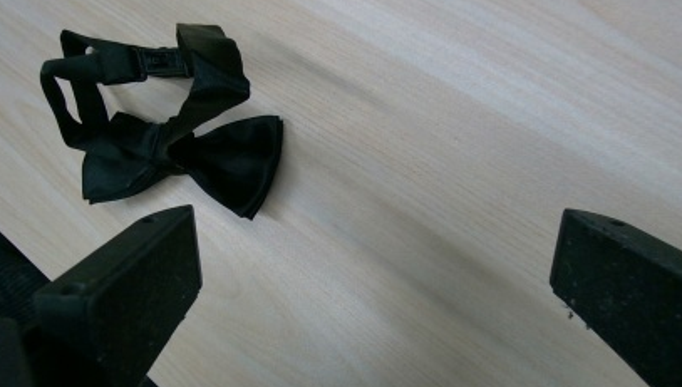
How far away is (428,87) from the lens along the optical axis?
15.1 centimetres

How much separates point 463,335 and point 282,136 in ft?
0.37

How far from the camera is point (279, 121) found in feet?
0.54

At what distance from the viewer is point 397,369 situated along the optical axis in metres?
0.15

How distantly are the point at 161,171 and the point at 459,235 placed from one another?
0.456ft

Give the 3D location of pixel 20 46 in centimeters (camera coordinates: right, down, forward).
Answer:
(-18.0, -8.3, 20.5)

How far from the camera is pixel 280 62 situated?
16.7cm

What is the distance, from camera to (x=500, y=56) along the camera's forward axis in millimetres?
145

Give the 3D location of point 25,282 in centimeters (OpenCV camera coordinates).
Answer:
(-17.5, 4.9, 20.2)

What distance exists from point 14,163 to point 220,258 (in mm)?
136

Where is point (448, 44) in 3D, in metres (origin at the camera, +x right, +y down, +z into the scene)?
(0.044, -0.062, 0.150)

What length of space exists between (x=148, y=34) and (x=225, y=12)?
0.04m

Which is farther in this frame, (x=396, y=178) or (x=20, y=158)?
(x=20, y=158)

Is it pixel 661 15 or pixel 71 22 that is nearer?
pixel 661 15

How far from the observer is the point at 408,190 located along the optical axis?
151 millimetres

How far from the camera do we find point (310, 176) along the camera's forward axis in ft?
0.53

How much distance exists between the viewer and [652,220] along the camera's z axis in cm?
12.9

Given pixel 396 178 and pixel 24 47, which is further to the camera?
pixel 24 47

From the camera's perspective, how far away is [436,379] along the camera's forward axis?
0.14 m

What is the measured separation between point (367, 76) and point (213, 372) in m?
0.15

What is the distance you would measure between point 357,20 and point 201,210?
0.11 metres
